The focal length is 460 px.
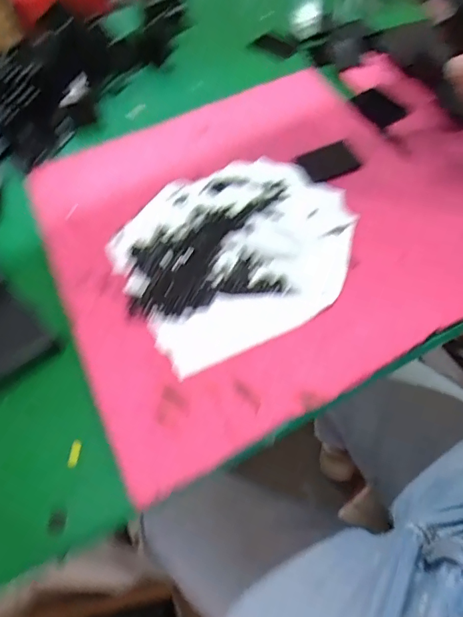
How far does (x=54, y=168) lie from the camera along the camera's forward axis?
449mm

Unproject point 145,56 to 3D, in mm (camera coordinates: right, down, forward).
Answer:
(-103, -302, 554)

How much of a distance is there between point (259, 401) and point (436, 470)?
269 mm

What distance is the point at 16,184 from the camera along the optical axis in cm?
44.5

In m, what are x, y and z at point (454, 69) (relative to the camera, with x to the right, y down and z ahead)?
(0.153, -0.165, 0.320)

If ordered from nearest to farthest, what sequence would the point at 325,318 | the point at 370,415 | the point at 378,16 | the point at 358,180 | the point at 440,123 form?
the point at 325,318 → the point at 358,180 → the point at 440,123 → the point at 370,415 → the point at 378,16

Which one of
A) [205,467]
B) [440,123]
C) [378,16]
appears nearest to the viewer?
[205,467]

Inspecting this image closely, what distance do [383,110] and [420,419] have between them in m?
0.316

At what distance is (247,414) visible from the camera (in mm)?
305

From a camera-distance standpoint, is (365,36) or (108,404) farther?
(365,36)

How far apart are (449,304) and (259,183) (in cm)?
18.6

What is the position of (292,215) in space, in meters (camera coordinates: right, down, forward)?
(0.051, -0.078, 0.387)

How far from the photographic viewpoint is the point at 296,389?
312 mm

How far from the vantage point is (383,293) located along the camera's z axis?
0.342 meters

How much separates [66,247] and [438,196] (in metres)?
0.310

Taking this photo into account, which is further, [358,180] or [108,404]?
[358,180]

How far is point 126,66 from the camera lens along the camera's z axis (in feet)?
1.880

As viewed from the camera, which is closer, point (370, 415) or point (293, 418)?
point (293, 418)

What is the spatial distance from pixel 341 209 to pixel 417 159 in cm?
8.7

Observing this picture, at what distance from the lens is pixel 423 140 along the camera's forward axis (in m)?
0.414

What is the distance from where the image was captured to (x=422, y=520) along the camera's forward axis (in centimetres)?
42.6

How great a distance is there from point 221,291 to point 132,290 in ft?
0.228

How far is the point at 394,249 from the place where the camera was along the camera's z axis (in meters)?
0.359
